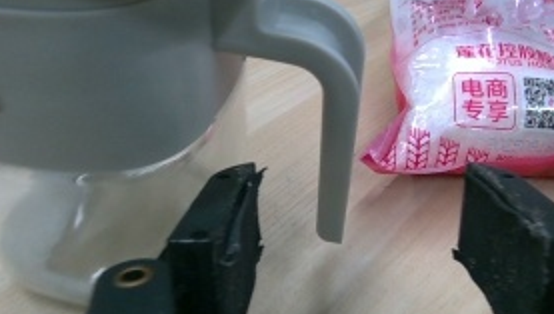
pixel column 161, row 139 camera depth = 0.098 meters
pixel column 135, row 33 camera depth = 0.082 meters
pixel column 199, row 59 camera depth = 0.094 meters
pixel column 229, row 193 camera depth = 0.089 meters
pixel column 139, row 69 camera depth = 0.086 meters
pixel column 175, row 183 camera depth = 0.179 meters
camera range to pixel column 13, row 269 = 0.149 meters
